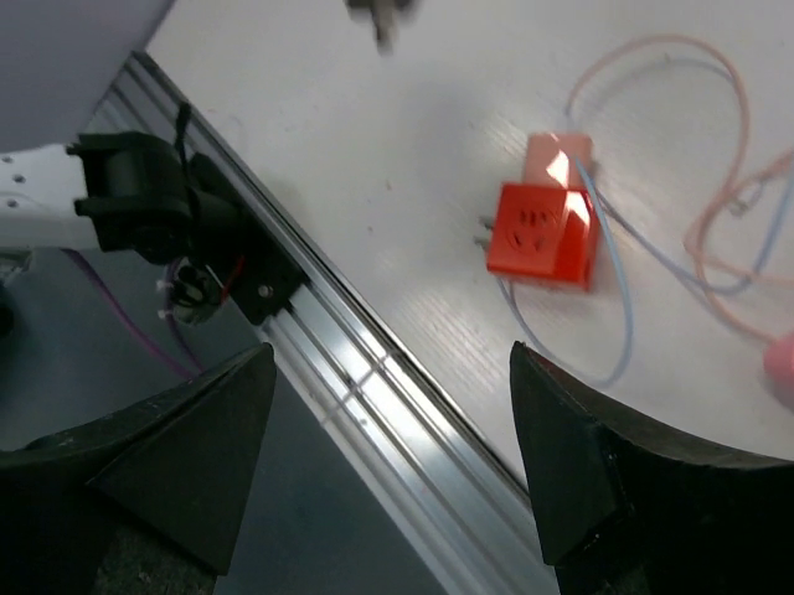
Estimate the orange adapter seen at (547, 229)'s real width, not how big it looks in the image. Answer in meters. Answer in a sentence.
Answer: The span of the orange adapter seen at (547, 229) from edge to edge is 0.059 meters.
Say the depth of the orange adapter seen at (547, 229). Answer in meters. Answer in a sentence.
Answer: In this image, the depth of the orange adapter seen at (547, 229) is roughly 0.297 meters.
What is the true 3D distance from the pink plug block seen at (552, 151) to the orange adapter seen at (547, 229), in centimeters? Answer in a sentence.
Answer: The 3D distance between the pink plug block seen at (552, 151) and the orange adapter seen at (547, 229) comes to 6.3 centimeters.
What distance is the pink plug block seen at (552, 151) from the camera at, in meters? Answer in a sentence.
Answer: The camera is separated from the pink plug block seen at (552, 151) by 0.324 meters.
